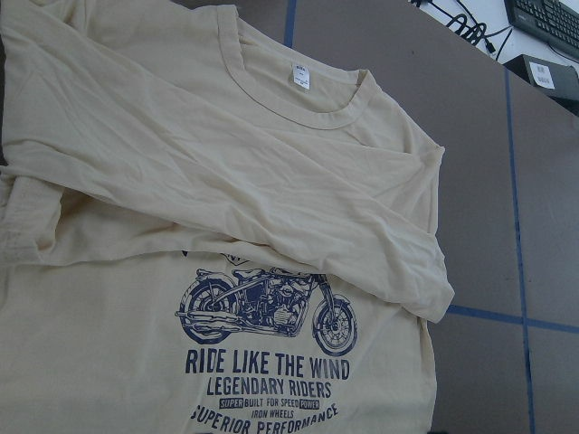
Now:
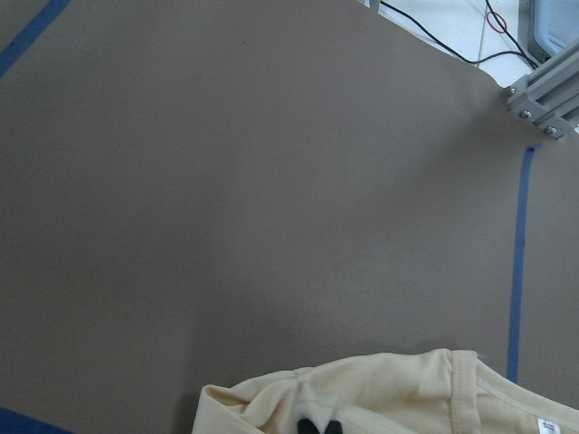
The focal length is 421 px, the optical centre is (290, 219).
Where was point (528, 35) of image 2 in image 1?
out of view
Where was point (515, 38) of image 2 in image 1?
out of view
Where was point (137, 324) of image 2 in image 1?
out of view
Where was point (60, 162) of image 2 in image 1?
out of view
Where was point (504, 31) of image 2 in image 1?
out of view
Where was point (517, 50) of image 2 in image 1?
out of view
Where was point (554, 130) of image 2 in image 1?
out of view
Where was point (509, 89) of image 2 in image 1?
out of view
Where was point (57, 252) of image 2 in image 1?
out of view
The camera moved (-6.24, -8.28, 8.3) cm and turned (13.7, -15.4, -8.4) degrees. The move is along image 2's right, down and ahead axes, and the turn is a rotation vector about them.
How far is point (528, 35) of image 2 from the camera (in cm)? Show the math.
In image 1: out of view, so can't triangulate
Estimated depth ≈ 67.6 cm
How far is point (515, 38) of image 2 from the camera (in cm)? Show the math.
In image 1: out of view, so can't triangulate
Estimated depth ≈ 66.8 cm
